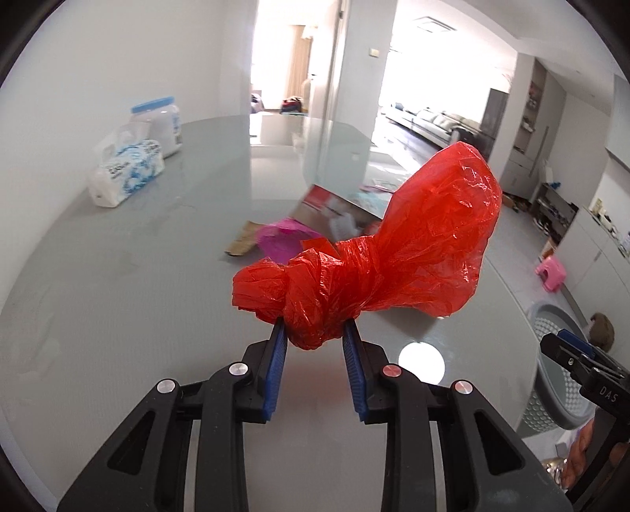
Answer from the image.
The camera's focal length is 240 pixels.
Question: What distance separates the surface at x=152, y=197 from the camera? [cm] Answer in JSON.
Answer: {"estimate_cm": 35.3}

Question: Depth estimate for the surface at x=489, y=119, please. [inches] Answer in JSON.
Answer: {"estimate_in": 111.7}

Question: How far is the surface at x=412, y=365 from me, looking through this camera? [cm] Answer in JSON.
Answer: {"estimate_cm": 19.5}

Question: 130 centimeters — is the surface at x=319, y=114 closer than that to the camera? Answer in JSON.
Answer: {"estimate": false}

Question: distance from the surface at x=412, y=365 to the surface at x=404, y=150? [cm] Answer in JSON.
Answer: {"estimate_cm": 411.6}

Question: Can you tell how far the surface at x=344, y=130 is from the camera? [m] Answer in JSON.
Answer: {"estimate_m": 0.810}

